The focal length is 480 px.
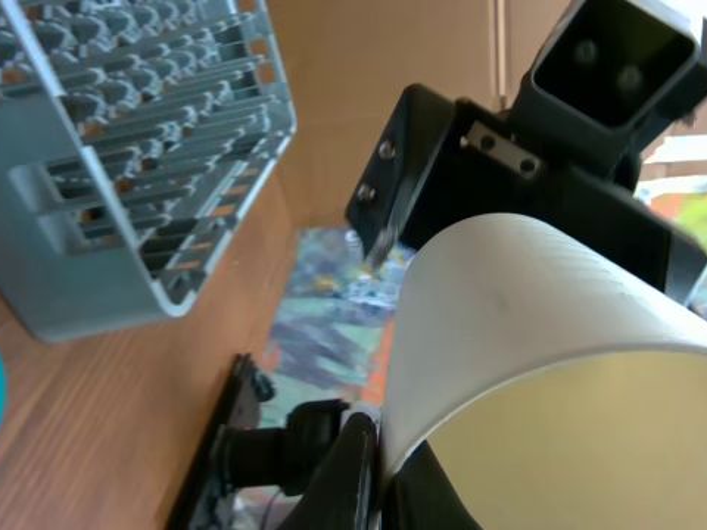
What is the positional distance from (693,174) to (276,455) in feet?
3.088

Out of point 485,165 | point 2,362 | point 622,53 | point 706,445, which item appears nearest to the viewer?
point 706,445

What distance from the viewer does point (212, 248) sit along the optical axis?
0.428 meters

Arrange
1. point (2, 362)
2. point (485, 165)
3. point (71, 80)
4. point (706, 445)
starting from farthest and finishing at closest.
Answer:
1. point (71, 80)
2. point (2, 362)
3. point (485, 165)
4. point (706, 445)

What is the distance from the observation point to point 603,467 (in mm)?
101

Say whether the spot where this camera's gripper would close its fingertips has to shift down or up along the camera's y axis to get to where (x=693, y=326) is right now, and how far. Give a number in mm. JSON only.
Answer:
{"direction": "up", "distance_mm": 25}

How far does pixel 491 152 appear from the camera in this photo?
0.676 ft

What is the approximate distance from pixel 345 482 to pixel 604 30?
17.2 cm

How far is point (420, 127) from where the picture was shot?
17.5 cm

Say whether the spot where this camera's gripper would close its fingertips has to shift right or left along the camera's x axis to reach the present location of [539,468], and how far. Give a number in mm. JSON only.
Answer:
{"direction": "right", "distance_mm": 38}

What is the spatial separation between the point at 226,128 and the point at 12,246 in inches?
12.86

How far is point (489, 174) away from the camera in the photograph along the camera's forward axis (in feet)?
0.690

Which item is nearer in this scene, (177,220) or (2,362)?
(2,362)

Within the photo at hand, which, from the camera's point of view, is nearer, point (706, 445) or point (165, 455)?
point (706, 445)

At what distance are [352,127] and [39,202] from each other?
642 mm

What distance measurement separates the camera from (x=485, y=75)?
0.803 m

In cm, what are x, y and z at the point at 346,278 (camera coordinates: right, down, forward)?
(-1.3, 3.1, 106.2)

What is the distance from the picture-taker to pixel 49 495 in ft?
1.136

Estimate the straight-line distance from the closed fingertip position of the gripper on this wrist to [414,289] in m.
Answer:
0.034

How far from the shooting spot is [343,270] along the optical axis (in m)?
1.053

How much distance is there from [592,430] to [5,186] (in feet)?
1.094

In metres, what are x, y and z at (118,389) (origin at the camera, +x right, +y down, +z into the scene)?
(-0.205, 0.109, 0.428)

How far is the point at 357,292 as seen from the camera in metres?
1.073

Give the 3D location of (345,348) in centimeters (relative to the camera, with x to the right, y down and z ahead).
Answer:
(-1.7, 19.9, 114.9)

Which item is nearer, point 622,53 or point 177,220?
point 622,53

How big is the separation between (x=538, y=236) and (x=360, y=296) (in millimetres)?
976

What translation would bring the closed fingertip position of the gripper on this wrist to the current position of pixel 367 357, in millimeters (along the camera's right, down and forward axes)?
(31, 186, 1054)
